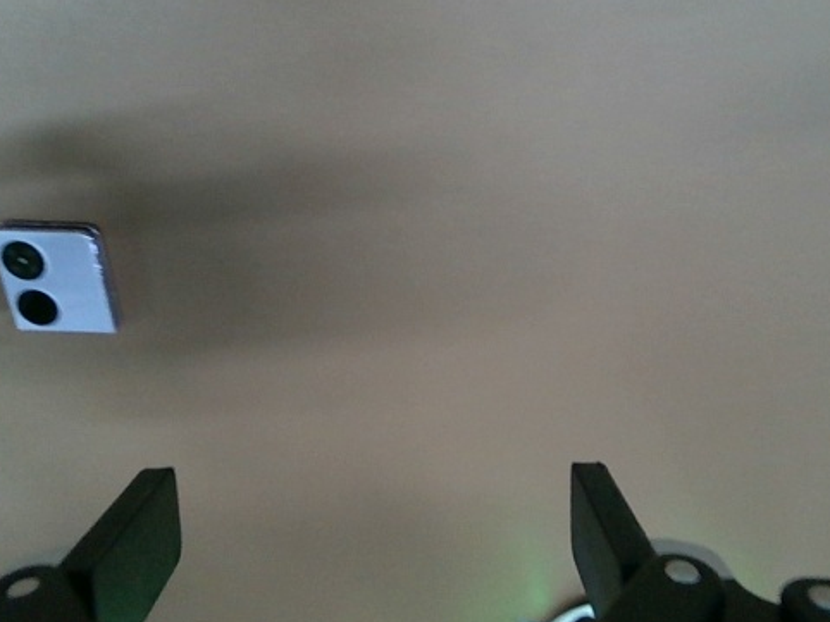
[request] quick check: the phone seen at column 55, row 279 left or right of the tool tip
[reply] left
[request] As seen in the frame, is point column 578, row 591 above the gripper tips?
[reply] no
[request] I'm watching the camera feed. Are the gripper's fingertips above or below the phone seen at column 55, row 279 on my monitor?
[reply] below
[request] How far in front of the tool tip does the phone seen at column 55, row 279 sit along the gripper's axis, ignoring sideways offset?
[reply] about 12.4 inches
